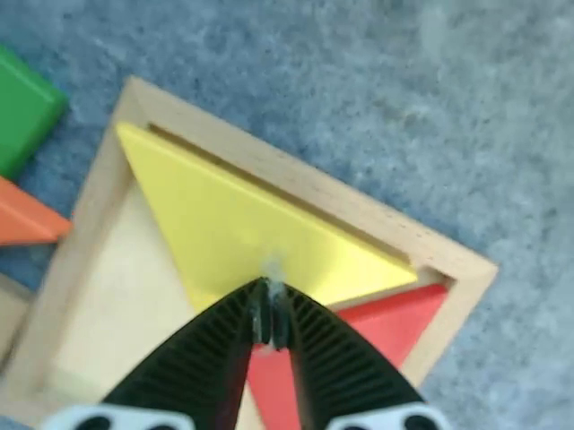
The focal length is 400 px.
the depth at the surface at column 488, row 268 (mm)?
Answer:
122
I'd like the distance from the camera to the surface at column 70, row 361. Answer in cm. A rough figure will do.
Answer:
14
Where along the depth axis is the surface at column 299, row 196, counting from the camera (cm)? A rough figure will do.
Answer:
12
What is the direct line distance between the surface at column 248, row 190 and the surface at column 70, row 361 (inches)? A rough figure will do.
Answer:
3
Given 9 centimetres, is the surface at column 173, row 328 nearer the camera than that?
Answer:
No
